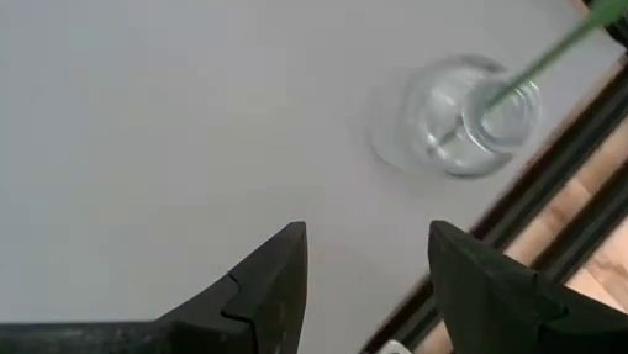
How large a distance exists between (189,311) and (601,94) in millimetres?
336

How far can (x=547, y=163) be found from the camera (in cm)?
28.9

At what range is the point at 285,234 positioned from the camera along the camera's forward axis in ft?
0.314

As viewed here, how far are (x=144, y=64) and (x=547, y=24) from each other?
284 millimetres

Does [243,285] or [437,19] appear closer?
[243,285]

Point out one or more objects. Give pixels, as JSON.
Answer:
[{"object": "small clear vase", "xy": [462, 115]}]

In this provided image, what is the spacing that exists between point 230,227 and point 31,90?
6.07 inches

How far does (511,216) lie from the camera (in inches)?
11.19

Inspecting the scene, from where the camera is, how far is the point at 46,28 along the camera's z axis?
26.1 centimetres

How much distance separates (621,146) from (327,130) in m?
0.222

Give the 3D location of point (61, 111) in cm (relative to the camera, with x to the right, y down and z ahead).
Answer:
(-16.4, -4.3, 26.6)

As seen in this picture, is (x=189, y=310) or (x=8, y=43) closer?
(x=189, y=310)

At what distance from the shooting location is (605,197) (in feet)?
0.951

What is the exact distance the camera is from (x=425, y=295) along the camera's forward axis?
0.959 ft

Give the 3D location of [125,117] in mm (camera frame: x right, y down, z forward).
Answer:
(-124, -39, 269)

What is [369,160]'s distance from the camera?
11.13 inches

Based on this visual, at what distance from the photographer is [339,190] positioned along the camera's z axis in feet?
0.926
